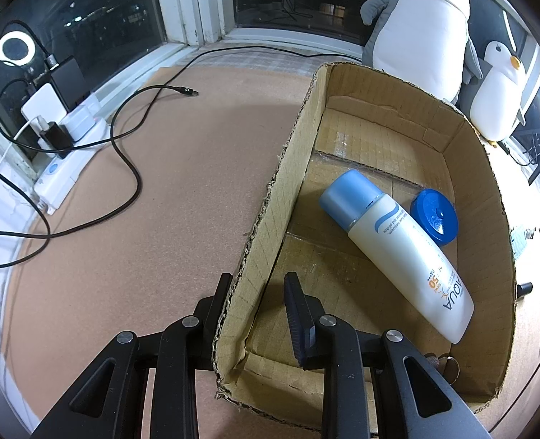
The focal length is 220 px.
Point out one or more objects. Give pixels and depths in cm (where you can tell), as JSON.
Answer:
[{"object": "open cardboard box", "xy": [378, 88], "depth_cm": 18.0}, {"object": "light blue cap", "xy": [350, 200], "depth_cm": 13.0}, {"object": "black cable", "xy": [127, 156]}, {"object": "round blue lid", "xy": [434, 215], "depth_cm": 14.2}]

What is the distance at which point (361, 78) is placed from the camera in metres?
0.178

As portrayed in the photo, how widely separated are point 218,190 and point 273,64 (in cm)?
26.1

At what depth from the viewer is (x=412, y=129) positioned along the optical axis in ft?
0.644

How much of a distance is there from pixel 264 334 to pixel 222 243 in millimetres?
66

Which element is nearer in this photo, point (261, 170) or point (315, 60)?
point (261, 170)

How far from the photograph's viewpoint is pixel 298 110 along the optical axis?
0.725 ft

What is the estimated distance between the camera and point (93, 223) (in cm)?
15.0

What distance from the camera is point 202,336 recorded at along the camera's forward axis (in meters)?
0.071

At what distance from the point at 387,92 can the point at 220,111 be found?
0.598 feet

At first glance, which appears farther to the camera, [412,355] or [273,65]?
[273,65]

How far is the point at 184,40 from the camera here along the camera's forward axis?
1.061 feet

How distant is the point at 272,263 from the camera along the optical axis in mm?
128

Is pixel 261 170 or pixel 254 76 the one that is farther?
pixel 254 76

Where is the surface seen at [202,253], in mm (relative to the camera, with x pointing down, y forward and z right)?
(23, 144, -45)

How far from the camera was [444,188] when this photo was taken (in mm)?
170

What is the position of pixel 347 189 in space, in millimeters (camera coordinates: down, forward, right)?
(-19, 133, 49)

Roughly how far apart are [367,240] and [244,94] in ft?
0.716
